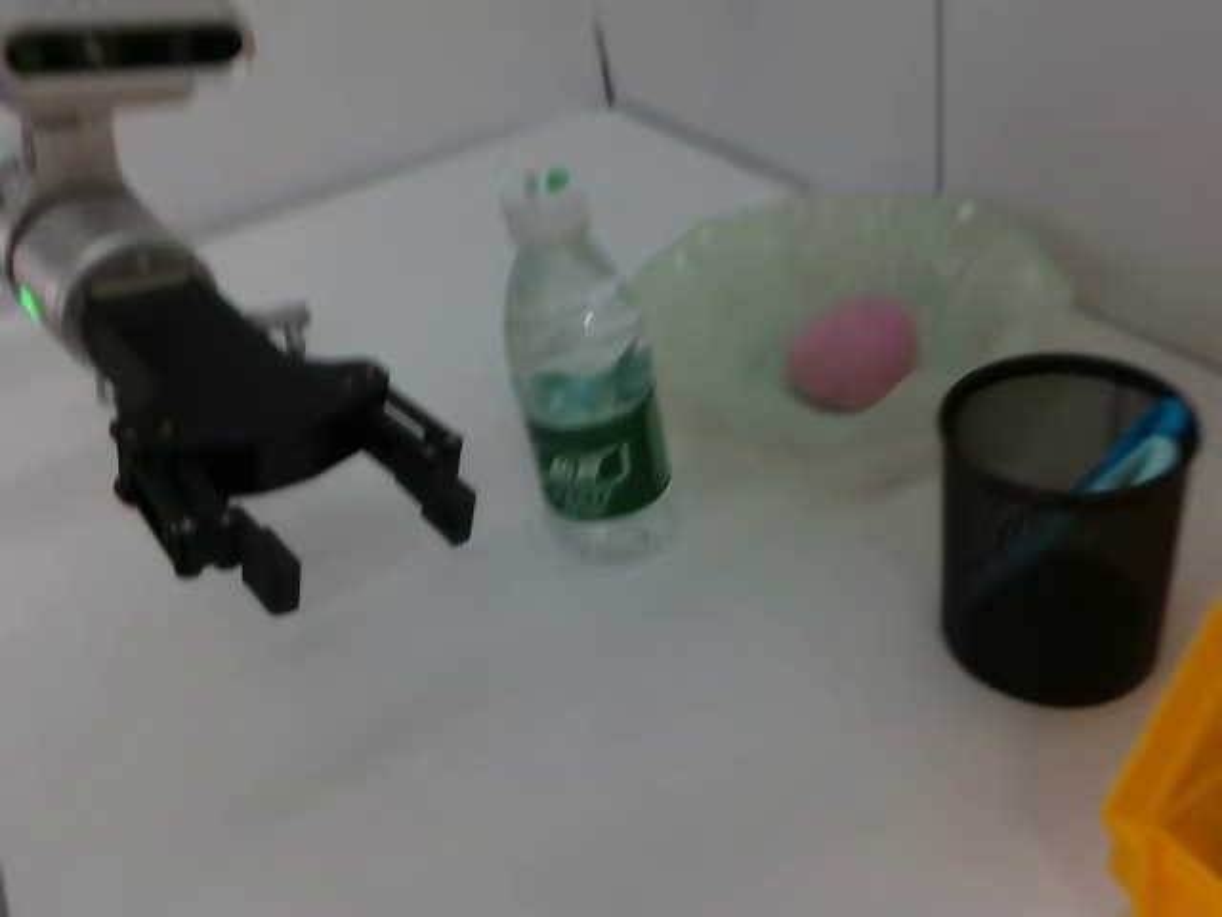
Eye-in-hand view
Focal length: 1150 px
1. Would tapping the pen holder located at column 1054, row 568 from the right move it closer to the middle of the image?
Yes
2. To push the pen holder located at column 1054, row 568 off the nearer of the photo's left and right edges, which side of it do I poke, left or right?
Left
